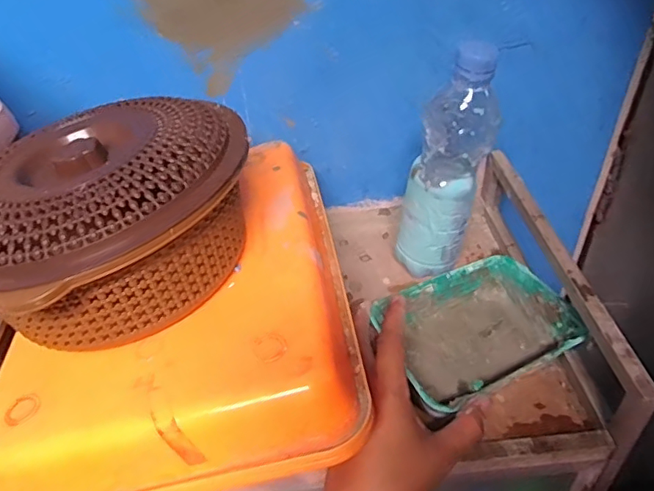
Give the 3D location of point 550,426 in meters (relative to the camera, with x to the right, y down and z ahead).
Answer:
(0.179, 0.146, 0.452)

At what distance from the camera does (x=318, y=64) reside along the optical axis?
1.765ft

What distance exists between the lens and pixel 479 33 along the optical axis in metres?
0.529

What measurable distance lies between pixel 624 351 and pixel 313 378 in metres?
0.240

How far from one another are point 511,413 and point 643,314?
621 millimetres

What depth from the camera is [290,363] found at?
1.075 ft

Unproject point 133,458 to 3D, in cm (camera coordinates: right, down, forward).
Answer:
(-11.5, 12.6, 31.7)

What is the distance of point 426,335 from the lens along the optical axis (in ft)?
1.666

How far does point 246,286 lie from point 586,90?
17.27 inches

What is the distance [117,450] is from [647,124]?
0.653 m

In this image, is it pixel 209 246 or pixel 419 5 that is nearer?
pixel 209 246

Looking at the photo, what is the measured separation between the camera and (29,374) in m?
0.364

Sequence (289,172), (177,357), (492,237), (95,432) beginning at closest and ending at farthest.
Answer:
(95,432) → (177,357) → (289,172) → (492,237)

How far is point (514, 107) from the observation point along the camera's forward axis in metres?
0.588

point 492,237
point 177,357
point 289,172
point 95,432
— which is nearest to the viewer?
point 95,432

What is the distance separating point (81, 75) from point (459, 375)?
44.2cm

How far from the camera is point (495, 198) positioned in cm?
63.9

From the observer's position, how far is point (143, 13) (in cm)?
48.2

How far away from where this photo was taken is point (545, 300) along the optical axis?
1.662ft

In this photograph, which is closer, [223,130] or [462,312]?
[223,130]

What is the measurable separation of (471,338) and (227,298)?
9.49 inches

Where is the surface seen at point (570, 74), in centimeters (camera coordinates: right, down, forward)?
(25.1, -17.7, 58.2)

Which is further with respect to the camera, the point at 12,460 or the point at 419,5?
the point at 419,5
